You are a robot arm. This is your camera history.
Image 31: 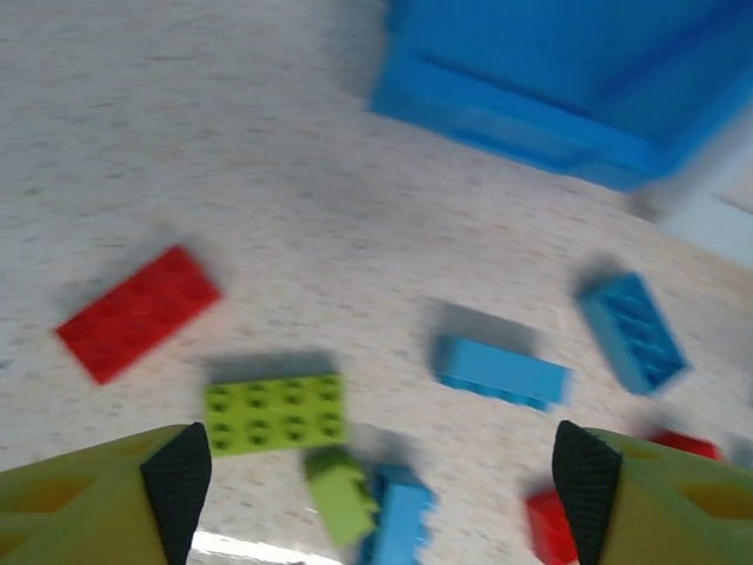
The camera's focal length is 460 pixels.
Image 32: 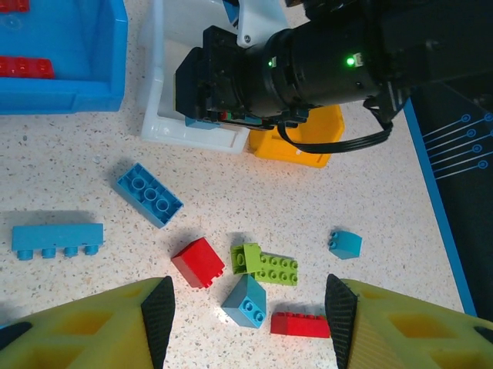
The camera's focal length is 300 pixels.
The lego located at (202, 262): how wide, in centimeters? 4.1 cm
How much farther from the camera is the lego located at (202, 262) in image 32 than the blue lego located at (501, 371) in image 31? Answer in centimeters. 7.8 cm
